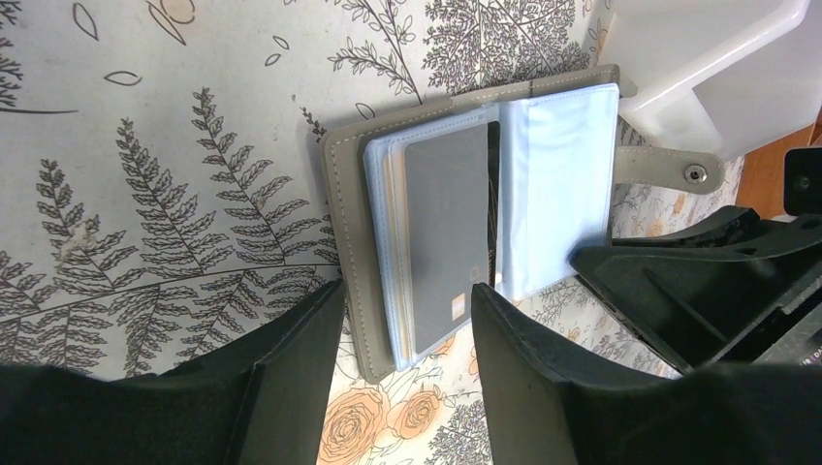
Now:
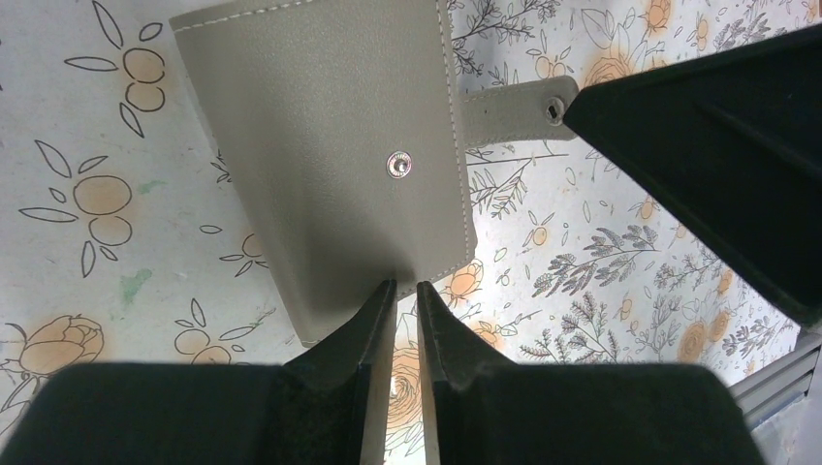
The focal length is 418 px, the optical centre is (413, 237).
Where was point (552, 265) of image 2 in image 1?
[601, 340]
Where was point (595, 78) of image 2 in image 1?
[648, 235]
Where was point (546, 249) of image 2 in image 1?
[602, 329]
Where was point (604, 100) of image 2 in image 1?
moved
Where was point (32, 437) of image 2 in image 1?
on the gripper
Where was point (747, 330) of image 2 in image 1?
hidden
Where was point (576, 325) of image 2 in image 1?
hidden
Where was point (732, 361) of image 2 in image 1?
hidden
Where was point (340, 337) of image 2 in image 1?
on the gripper
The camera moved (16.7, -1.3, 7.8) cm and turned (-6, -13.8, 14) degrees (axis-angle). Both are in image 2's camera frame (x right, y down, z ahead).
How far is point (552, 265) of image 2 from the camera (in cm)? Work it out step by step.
Match in image 1: (601, 340)
Lens distortion: small
Corrected for the turn = (601, 340) rotated by (6, 13.8, -14) degrees = (753, 239)
Disparity in x = 753 - 552 = 201 px
Pixels from centre = 753 - 413 = 340 px
Depth = (focal length · move right - pixels from centre · move ahead) / disparity = (418 · 16.7 - 340 · 7.8) / 201 = (6980.6 - 2652) / 201 = 4328.6 / 201 = 21.5 cm
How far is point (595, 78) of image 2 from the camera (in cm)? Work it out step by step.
Match in image 1: (648, 235)
Lens distortion: small
Corrected for the turn = (648, 235) rotated by (6, 13.8, -14) degrees = (793, 104)
Disparity in x = 793 - 595 = 198 px
Pixels from centre = 793 - 413 = 380 px
Depth = (focal length · move right - pixels from centre · move ahead) / disparity = (418 · 16.7 - 380 · 7.8) / 198 = (6980.6 - 2964) / 198 = 4016.6 / 198 = 20.3 cm
